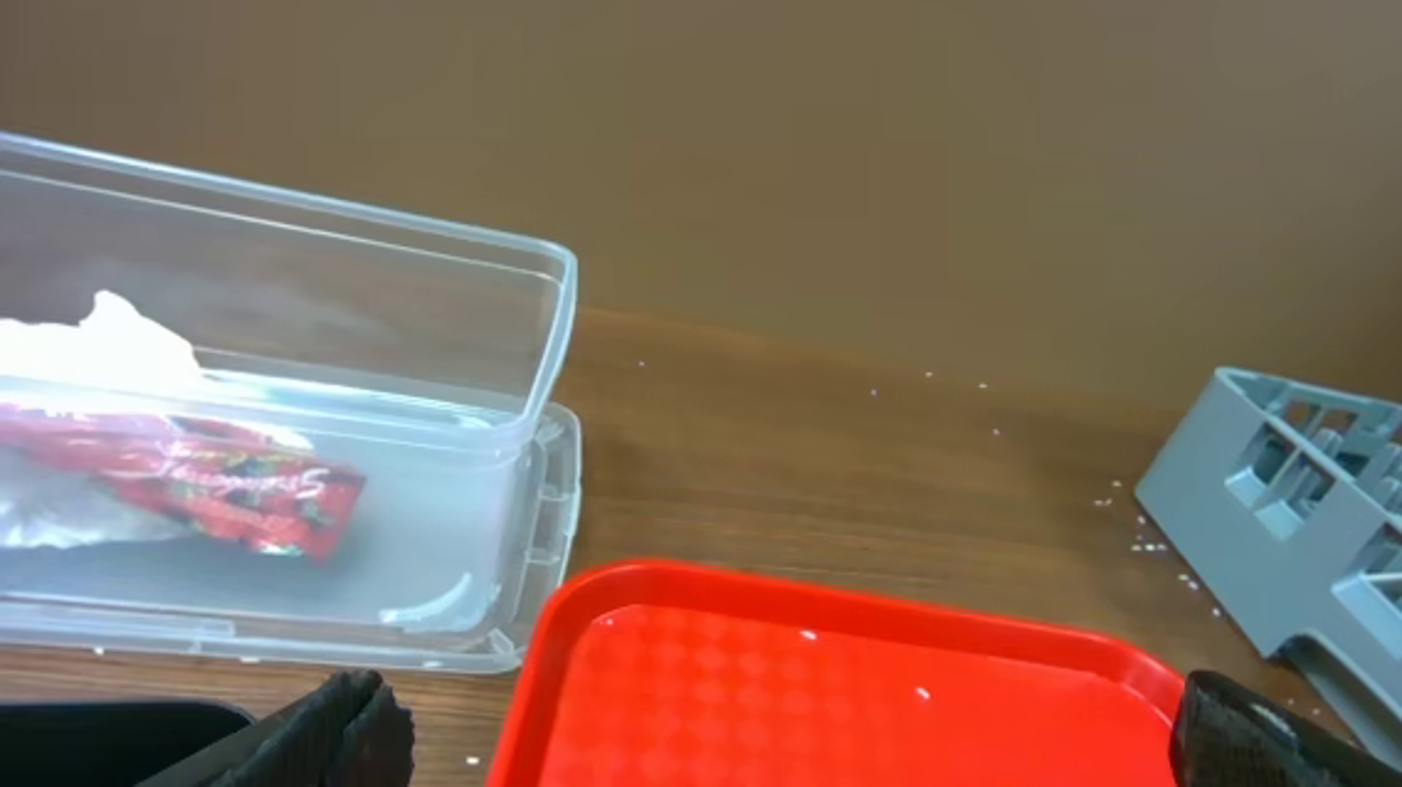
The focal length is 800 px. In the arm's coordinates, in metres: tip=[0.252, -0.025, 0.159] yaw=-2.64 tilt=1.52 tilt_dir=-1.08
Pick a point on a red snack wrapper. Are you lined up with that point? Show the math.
Red snack wrapper: at (193, 467)
Spot straight below the gripper: below the image
Offset right in the image: about -0.191 m
Offset up in the image: about 0.179 m
Image right, in the arm's axes = (cos(yaw), sin(yaw)) = (cos(-2.64), sin(-2.64)) = (-0.877, -0.481)
Image up, in the arm's axes = (-sin(yaw), cos(yaw)) = (0.481, -0.877)
Move = offset right * image right + offset up * image up = -0.191 * (-0.877, -0.481) + 0.179 * (0.481, -0.877) = (0.254, -0.065) m
Target = tip + move = (0.252, -0.025) + (0.254, -0.065) = (0.506, -0.090) m
Distance to move = sqrt(0.254^2 + (-0.065)^2) = 0.262 m
Lined up (within 0.02 m)? 0.262 >= 0.02, so no
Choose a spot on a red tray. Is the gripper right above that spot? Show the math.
Red tray: at (766, 724)
Spot straight below the gripper: below the image
Offset right in the image: about 0.035 m
Offset up in the image: about 0.144 m
Image right, in the arm's axes = (cos(yaw), sin(yaw)) = (cos(-2.64), sin(-2.64)) = (-0.877, -0.481)
Image up, in the arm's axes = (-sin(yaw), cos(yaw)) = (0.481, -0.877)
Move = offset right * image right + offset up * image up = 0.035 * (-0.877, -0.481) + 0.144 * (0.481, -0.877) = (0.039, -0.143) m
Target = tip + move = (0.252, -0.025) + (0.039, -0.143) = (0.291, -0.168) m
Distance to move = sqrt(0.039^2 + (-0.143)^2) = 0.148 m
Lined up (within 0.02 m)? 0.148 >= 0.02, so no
